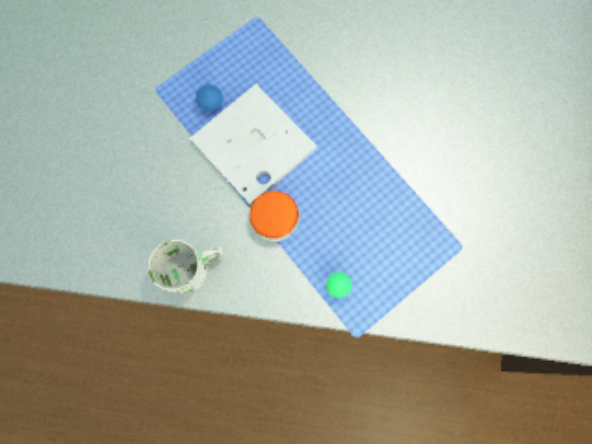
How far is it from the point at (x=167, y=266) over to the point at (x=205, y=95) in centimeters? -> 31
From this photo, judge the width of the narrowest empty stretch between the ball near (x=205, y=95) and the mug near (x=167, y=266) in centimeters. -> 25
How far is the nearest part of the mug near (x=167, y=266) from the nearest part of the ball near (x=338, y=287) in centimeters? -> 18
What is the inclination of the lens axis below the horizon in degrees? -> 76
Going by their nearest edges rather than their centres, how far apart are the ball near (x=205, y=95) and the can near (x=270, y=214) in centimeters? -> 19
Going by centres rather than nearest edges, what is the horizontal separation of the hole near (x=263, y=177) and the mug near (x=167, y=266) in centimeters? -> 21
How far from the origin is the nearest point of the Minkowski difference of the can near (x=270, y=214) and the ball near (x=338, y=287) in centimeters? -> 10
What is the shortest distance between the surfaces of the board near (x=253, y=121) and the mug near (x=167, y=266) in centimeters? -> 9
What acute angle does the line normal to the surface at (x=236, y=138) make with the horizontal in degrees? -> 89
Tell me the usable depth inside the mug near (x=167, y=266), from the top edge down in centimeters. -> 7
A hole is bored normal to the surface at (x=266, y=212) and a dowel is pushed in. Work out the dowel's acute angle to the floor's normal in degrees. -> 0
